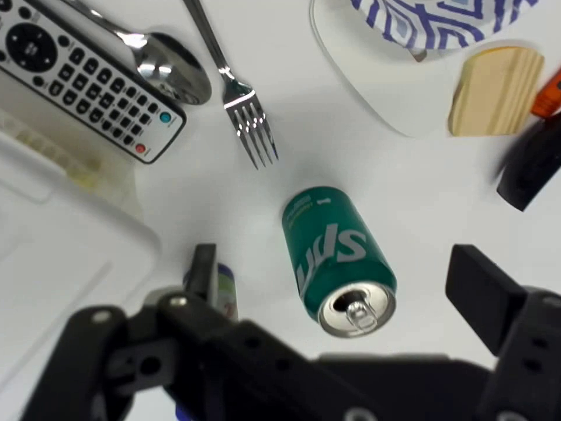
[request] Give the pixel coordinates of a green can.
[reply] (340, 258)
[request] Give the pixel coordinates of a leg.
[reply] No leg visible.
